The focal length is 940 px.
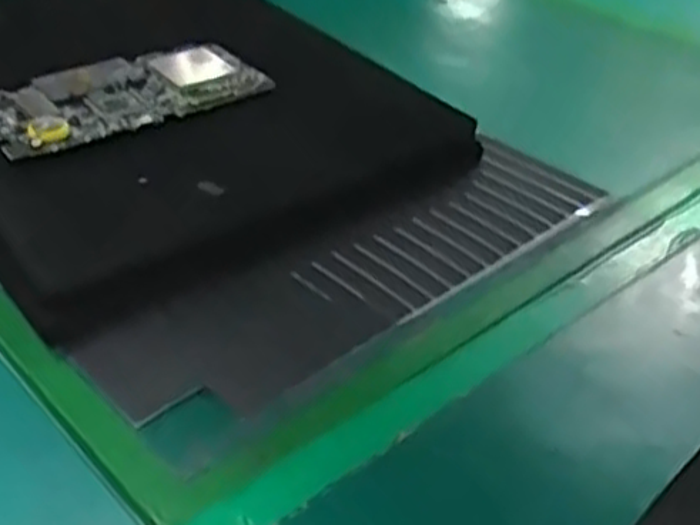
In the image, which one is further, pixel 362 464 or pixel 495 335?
pixel 495 335

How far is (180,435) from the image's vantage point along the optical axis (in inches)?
14.06

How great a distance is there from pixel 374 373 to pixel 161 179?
0.15 metres

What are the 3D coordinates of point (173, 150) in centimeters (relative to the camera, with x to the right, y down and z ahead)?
(-8.6, -5.5, 45.5)

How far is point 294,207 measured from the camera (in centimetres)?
44.4

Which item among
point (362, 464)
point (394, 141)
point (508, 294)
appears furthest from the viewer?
point (394, 141)

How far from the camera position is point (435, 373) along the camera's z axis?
0.38m

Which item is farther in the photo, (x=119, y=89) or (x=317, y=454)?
(x=119, y=89)

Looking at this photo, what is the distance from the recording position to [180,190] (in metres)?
0.43

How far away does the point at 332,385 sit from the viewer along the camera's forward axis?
0.38m

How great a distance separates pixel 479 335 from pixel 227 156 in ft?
0.49

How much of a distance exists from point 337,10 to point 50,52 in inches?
21.16

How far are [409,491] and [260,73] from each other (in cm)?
27.0

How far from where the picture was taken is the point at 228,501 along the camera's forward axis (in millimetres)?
333

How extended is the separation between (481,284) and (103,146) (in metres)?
0.20

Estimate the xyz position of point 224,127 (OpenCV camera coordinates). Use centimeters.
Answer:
(-6.3, -6.7, 46.7)

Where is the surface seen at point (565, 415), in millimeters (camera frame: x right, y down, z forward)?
(83, 59, 363)

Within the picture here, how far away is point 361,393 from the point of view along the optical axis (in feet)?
1.22

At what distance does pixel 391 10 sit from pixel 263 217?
0.79 m

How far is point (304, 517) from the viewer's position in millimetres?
324

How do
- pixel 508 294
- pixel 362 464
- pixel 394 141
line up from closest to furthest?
pixel 362 464 → pixel 508 294 → pixel 394 141

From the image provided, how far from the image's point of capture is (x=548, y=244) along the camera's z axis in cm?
43.7

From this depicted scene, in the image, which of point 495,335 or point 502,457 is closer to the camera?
point 502,457
